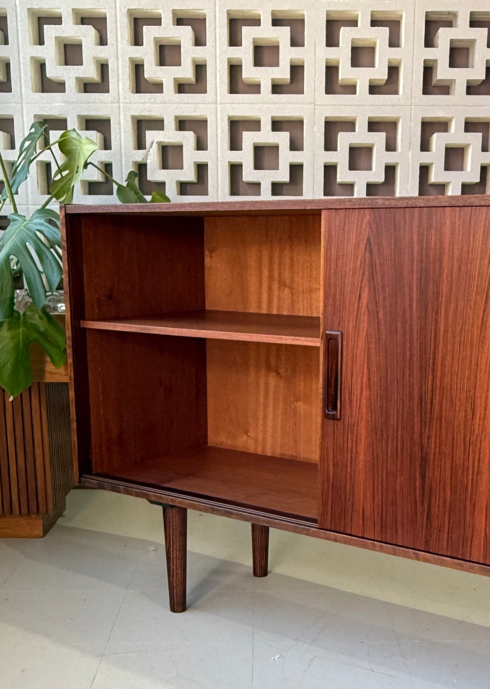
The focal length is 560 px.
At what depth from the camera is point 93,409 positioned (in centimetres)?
131

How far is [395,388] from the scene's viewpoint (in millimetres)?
965

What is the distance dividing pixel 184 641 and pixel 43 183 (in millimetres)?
1464

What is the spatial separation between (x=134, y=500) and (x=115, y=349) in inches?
34.5

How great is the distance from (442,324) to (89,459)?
0.86 meters

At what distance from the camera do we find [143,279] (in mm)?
1413

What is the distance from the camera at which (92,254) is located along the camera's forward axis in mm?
1282

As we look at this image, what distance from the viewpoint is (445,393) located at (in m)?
0.92

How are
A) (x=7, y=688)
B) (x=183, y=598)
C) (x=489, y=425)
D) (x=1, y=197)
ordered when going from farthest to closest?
(x=1, y=197) > (x=183, y=598) > (x=7, y=688) > (x=489, y=425)

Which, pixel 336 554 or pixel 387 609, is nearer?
pixel 387 609

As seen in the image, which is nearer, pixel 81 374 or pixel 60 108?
pixel 81 374

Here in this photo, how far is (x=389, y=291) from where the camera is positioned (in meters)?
0.96

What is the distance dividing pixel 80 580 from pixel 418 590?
91cm

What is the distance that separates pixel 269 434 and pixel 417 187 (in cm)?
91

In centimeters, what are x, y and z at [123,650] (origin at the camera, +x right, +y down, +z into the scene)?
(-27, 68, 123)

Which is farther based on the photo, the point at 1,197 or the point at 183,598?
the point at 1,197

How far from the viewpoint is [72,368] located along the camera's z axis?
126 centimetres

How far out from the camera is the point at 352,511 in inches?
40.4

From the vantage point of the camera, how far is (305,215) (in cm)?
133

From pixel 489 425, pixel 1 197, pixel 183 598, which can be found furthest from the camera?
pixel 1 197

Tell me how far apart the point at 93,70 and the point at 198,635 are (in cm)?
167

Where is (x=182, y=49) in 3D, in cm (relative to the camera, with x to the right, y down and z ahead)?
(-19, -92, 174)

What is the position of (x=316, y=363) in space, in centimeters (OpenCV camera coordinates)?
(18, 5, 140)
